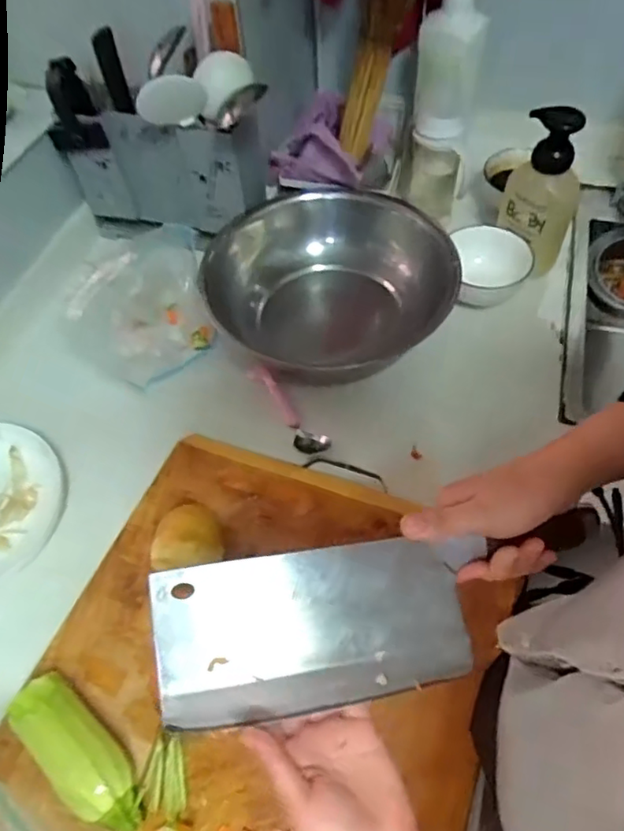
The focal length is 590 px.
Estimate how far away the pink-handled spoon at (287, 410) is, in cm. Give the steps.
Edge pixels: (252, 371), (323, 452)
True span across the view: about 12.0 cm
Span in the image = sqrt((323 - 252)^2 + (452 - 371)^2) = 108 px
Distance = focal length * true span / span in the image = 590 * 12.0 / 108 = 65.6 cm
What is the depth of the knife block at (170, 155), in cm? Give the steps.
Edge pixels: (46, 88), (266, 88)
True span across the view: about 27.4 cm
Span in the image = 266 - 46 = 220 px
Distance = focal length * true span / span in the image = 590 * 27.4 / 220 = 73.5 cm
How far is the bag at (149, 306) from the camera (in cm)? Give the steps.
Edge pixels: (144, 232), (144, 388)
True span across the view: about 17.5 cm
Span in the image = 388 - 232 = 156 px
Distance = focal length * true span / span in the image = 590 * 17.5 / 156 = 66.2 cm
